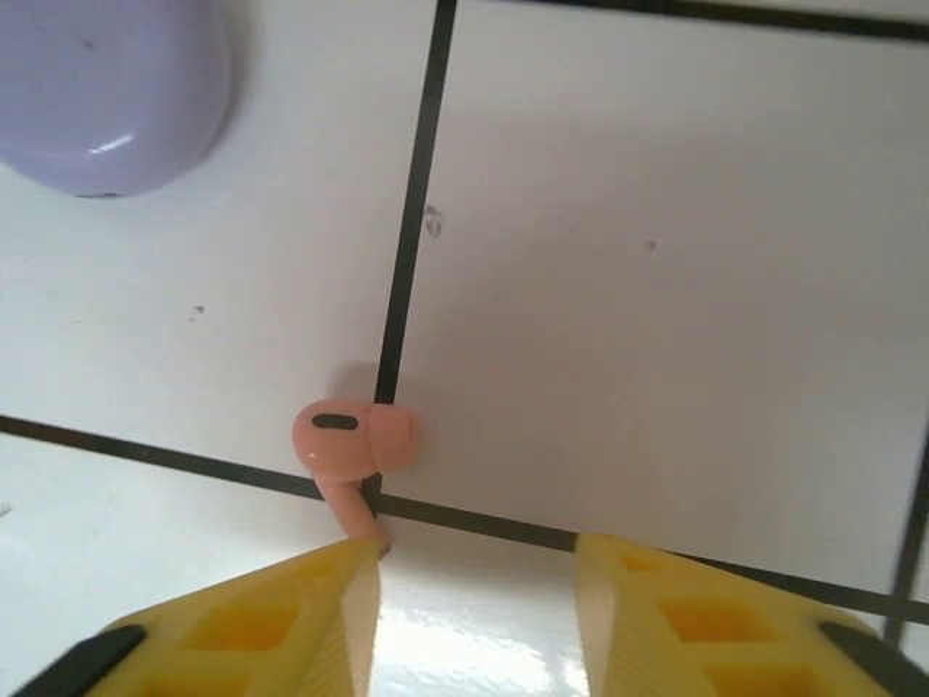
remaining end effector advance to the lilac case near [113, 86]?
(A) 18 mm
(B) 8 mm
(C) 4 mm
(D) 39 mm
D
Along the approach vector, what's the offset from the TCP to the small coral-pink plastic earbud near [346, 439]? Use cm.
1.6 cm
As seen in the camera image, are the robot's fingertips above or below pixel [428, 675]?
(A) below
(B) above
B
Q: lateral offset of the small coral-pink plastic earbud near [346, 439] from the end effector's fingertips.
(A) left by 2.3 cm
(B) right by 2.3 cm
A
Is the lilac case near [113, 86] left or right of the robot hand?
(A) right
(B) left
B
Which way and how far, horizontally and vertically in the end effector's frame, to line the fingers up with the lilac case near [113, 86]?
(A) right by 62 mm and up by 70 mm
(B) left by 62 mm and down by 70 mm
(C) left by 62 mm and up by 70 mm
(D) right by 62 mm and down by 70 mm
C
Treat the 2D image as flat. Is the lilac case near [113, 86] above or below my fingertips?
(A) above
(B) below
A
